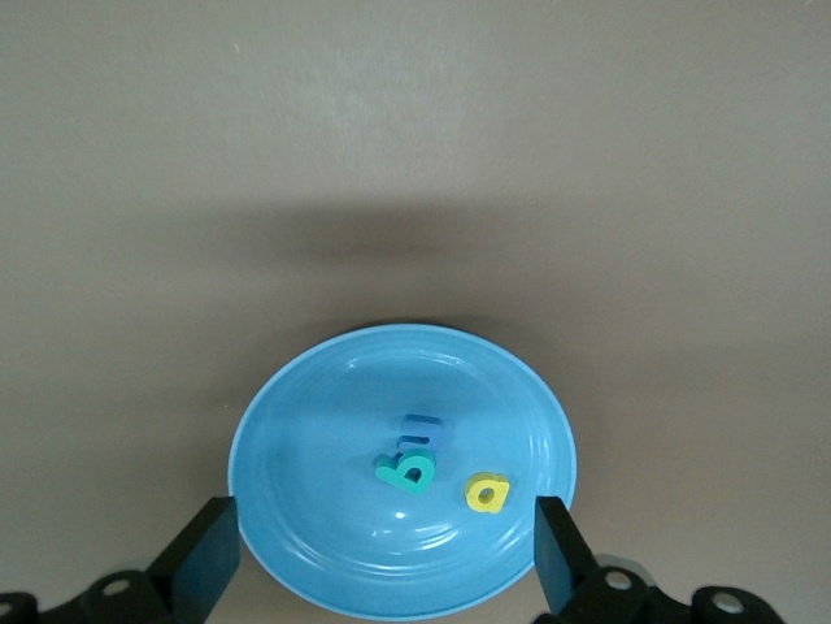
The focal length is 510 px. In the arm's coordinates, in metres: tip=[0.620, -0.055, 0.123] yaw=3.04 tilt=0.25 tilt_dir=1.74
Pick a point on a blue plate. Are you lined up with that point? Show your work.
Blue plate: pixel (370, 549)
Going straight down, the gripper lands at: (385, 359)
Error right in the image ≈ -0.015 m
Error up in the image ≈ -0.130 m
Image right, in the arm's axes = (cos(yaw), sin(yaw)) = (cos(3.04), sin(3.04)) = (-0.995, 0.101)
Image up, in the arm's axes = (-sin(yaw), cos(yaw)) = (-0.101, -0.995)
Move = error right × image right + error up × image up = -0.015 × (-0.995, 0.101) + (-0.130) × (-0.101, -0.995) = (0.028, 0.128) m
Target = tip + move = (0.620, -0.055) + (0.028, 0.128) = (0.648, 0.073) m
Length of the move = √(0.028² + 0.128²) = 0.131 m
Lined up (within 0.02 m)? 0.131 ≥ 0.02, so no
